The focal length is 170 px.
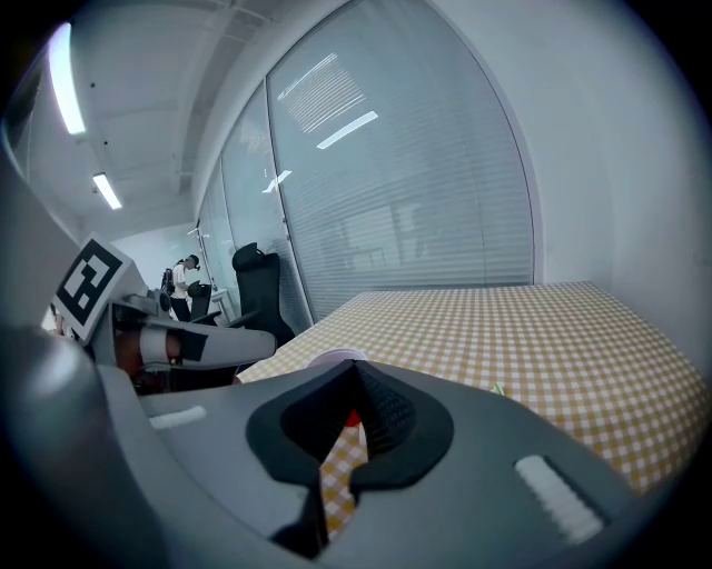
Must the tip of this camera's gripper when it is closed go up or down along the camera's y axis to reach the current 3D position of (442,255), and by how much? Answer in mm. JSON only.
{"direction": "up", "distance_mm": 138}

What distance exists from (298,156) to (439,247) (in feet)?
2.692

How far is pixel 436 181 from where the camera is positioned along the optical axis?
459 mm

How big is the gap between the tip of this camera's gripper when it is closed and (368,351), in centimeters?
21.1

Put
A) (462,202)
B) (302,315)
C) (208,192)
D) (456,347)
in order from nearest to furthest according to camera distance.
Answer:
(456,347)
(462,202)
(302,315)
(208,192)

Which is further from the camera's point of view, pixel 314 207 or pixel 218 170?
pixel 218 170

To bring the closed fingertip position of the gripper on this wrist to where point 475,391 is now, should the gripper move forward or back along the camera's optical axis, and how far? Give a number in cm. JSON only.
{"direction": "back", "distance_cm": 4.8}

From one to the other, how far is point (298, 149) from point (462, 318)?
3.329 feet

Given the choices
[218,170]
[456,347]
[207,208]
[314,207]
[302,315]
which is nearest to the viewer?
[456,347]

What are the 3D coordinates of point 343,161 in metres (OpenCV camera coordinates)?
(-0.054, -0.496, 0.615)

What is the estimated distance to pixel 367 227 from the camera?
647 millimetres

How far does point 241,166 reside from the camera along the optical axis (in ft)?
3.598

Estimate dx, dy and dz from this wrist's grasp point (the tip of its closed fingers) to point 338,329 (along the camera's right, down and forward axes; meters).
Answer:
(-0.037, 0.070, 0.305)

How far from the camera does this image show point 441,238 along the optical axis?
1.660 feet

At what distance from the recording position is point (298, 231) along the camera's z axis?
2.917 feet

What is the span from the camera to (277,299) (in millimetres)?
1019

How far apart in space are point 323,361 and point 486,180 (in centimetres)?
60.3

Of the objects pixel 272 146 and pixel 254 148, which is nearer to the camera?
pixel 272 146

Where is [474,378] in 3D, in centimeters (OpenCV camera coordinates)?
(15.7, 13.1, 17.8)

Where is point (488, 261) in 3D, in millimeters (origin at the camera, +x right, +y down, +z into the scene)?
(408, -58, 437)

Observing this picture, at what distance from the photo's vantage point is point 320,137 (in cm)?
63.1

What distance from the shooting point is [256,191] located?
103.4 centimetres

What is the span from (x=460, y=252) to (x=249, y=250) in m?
1.188

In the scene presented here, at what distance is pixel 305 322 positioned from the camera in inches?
42.60

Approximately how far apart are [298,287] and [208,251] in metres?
2.967

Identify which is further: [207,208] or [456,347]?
[207,208]

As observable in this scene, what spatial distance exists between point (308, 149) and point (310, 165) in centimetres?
8.8
